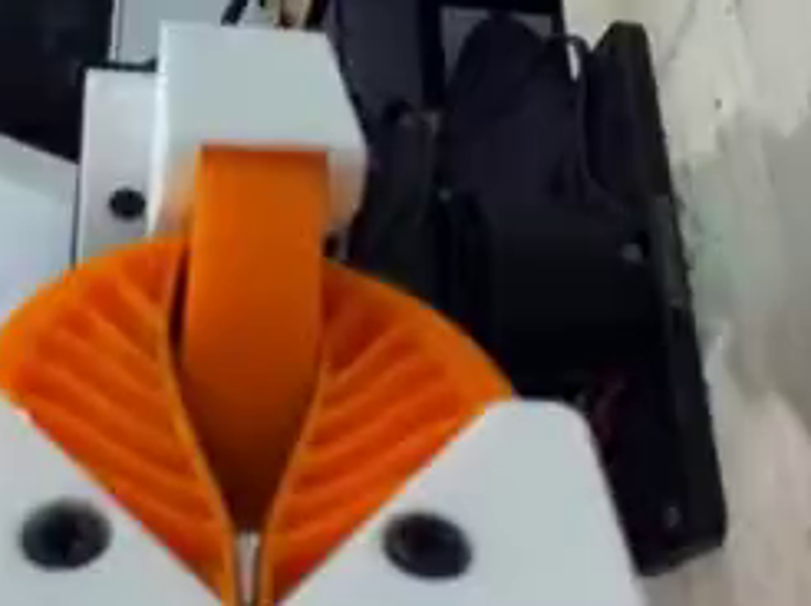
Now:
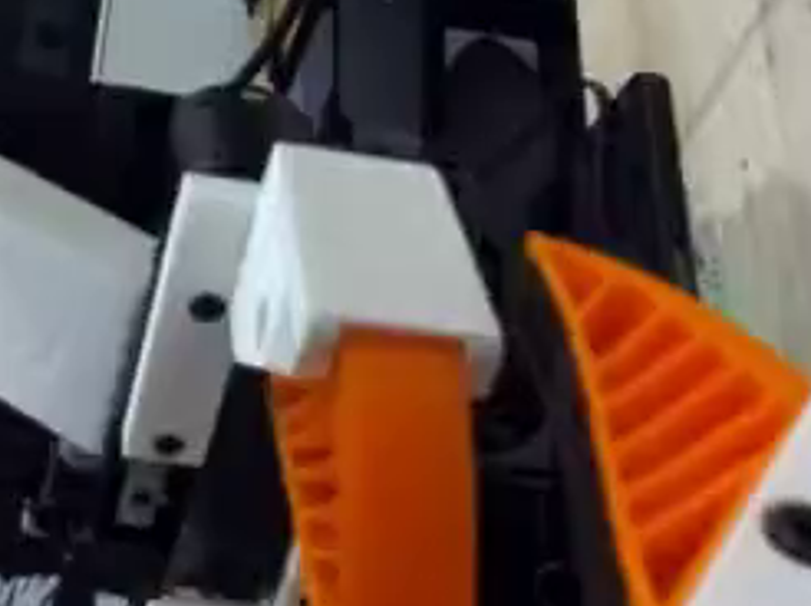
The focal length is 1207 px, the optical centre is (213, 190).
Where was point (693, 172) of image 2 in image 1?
[671, 117]
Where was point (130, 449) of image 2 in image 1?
hidden
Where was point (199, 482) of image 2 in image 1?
hidden
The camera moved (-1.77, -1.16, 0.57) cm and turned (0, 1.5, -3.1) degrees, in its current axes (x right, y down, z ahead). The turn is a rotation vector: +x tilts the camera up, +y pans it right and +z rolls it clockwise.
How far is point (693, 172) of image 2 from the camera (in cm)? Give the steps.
Match in image 1: (671, 117)
Lens distortion: small
Without the rotation = (671, 117) rotated by (0, -1.5, 3.1) degrees = (638, 141)
Disparity in x = 638 - 693 = -55 px
Pixels from centre = 638 - 213 = 425 px
Depth = (focal length * move right - pixels from centre * move ahead) / disparity = (1207 * (-1.77) - 425 * 0.57) / (-55) = (-2136.39 - 242.25) / (-55) = -2378.64 / (-55) = 43.2 cm
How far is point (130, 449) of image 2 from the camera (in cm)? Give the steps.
Match in image 1: hidden, so can't triangulate
Depth by eye: about 27.0 cm
